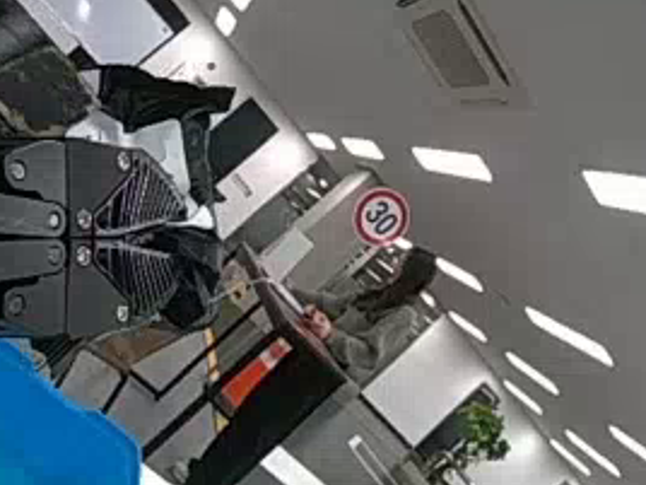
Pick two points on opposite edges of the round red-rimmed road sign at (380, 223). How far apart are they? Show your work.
Actual span ≈ 46.1 cm
Edges: (380, 187), (380, 244)
Apparent span = 244 − 187 = 57 px
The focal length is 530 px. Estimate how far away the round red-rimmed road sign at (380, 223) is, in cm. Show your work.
Depth = focal length × actual span / apparent span = 530 × 46.1 / 57 = 428.6 cm
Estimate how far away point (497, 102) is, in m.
3.325
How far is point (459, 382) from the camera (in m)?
7.893
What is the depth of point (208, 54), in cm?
745.9
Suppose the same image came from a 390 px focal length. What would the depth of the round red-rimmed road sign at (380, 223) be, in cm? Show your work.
Depth = focal length × actual span / apparent span = 390 × 46.1 / 57 = 315.4 cm
